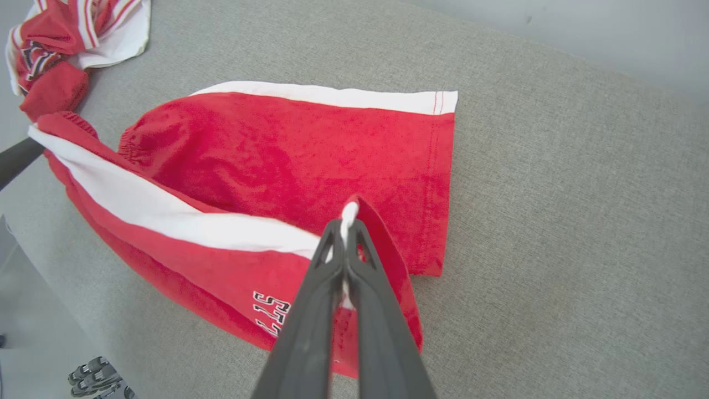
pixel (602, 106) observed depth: 20.4cm.
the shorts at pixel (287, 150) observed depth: 22.6cm.
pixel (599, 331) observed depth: 16.5cm.
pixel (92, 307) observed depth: 26.4cm.
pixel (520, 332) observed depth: 17.3cm.
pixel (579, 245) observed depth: 17.8cm.
